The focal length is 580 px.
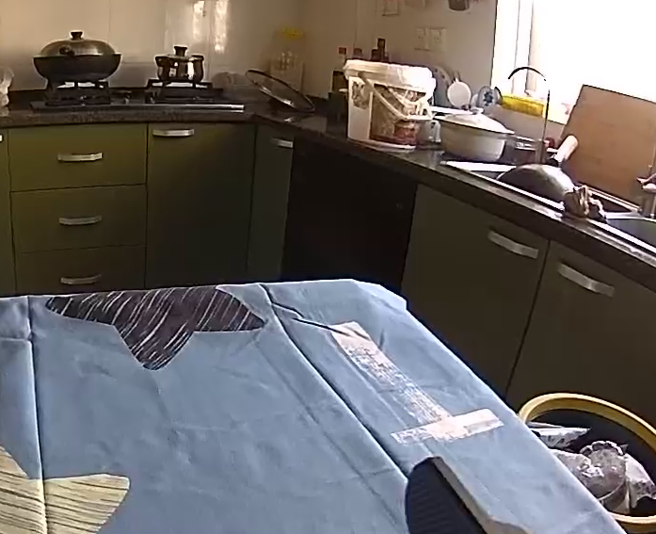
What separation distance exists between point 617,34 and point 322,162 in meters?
0.991

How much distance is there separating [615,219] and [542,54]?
0.815 meters

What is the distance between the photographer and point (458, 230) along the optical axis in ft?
4.045

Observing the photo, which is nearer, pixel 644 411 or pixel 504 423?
pixel 504 423

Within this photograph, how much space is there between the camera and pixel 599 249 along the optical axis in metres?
0.930

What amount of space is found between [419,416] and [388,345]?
125 millimetres

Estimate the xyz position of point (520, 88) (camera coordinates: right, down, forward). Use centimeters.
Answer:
(65.3, -57.2, 176.7)

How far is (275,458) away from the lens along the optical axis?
0.422 meters

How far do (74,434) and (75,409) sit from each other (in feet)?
0.105

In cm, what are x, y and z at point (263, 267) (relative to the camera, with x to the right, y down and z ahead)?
(-23.4, 0.3, 208.7)

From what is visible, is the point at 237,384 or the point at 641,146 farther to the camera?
the point at 641,146

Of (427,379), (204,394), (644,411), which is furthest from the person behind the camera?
(644,411)

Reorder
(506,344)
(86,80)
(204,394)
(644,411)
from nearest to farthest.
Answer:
1. (204,394)
2. (644,411)
3. (506,344)
4. (86,80)

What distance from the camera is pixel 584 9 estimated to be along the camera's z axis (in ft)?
5.008

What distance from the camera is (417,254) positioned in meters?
1.359

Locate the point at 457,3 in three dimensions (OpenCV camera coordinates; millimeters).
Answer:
(496, -893, 1834)

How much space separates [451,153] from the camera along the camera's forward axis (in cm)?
153.7

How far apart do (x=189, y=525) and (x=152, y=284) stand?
1.787 meters

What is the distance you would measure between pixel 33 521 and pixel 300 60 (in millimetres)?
2449

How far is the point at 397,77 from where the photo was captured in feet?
4.696

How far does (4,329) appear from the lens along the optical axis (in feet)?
1.626

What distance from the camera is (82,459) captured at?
37.6cm
